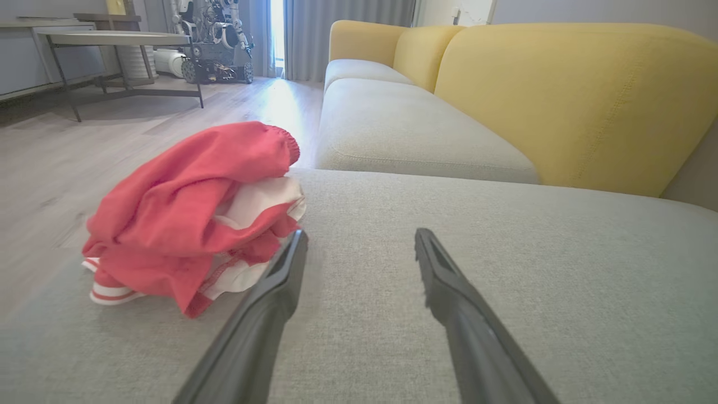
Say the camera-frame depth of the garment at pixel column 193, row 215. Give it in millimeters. Looks like 162 mm.
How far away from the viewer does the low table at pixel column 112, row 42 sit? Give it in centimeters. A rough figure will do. It's roughly 145 cm from the lens.
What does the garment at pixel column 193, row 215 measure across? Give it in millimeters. Something like 156 mm.
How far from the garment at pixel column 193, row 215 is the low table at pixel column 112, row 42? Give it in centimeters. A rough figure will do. About 207 cm, straight-line.
